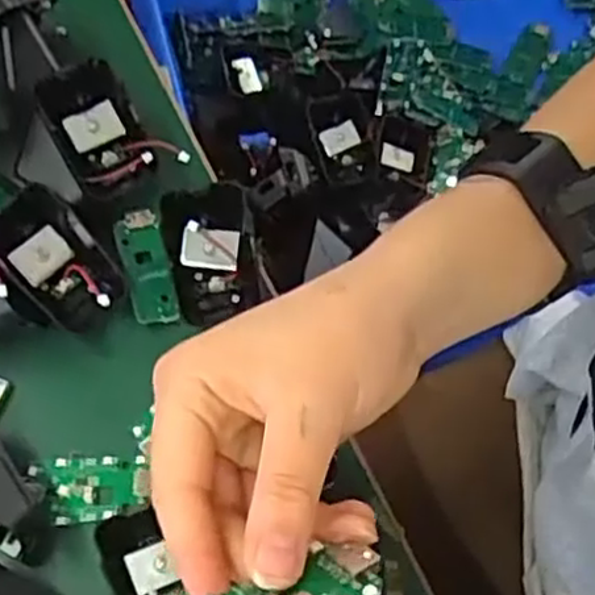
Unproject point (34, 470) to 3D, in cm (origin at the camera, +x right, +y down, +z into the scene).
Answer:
(-12.5, 8.3, 40.6)

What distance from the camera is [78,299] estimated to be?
0.435 meters

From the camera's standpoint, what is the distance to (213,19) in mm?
826

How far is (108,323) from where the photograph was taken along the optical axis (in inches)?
17.21

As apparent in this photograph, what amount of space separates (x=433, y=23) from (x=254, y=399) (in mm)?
661

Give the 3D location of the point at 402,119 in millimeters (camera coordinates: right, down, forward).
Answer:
(87, -144, 725)

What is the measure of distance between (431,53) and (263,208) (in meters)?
0.282

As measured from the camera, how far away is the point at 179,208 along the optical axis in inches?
17.02

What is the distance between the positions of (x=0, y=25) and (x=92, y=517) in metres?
0.254

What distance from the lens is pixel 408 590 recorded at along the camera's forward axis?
38.9cm

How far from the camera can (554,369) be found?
0.438m

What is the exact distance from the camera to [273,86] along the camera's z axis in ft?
2.500

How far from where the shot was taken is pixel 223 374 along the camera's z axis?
10.62 inches

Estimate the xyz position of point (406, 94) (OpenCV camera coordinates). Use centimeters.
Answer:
(9.0, -16.4, 72.4)

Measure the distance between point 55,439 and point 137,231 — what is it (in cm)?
11.7

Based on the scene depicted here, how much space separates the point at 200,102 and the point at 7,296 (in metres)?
0.366

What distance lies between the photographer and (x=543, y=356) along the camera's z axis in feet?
1.460

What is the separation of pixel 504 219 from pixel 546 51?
21.74 inches
